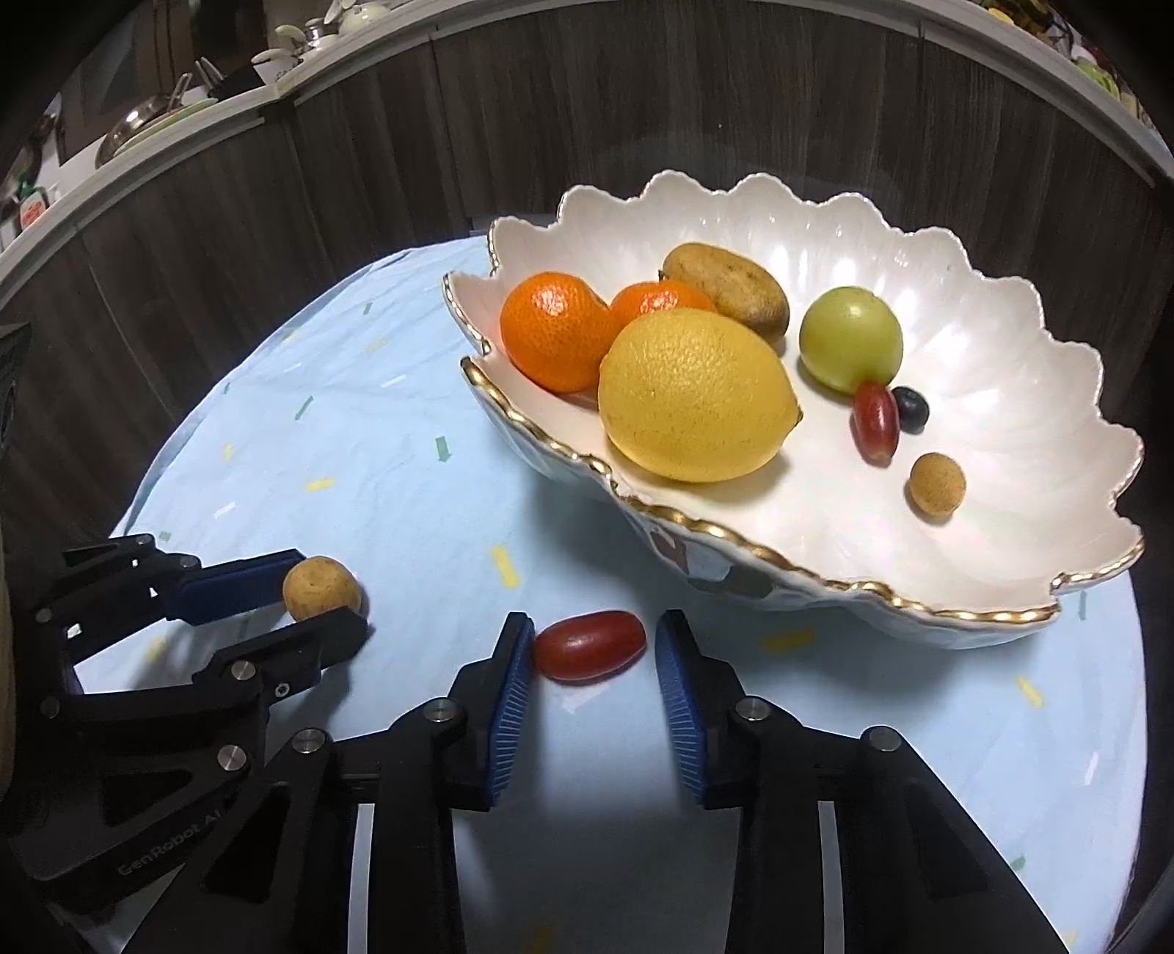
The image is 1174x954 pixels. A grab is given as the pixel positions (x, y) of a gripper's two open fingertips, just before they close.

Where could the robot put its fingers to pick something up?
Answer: [[791, 318], [937, 425]]

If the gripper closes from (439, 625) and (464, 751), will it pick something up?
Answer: No

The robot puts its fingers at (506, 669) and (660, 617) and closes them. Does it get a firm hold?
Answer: Yes

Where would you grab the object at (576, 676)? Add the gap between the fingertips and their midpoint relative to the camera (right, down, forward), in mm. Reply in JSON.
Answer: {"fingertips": [[571, 591], [605, 718]], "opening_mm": 40, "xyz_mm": [-2, 40, 121]}

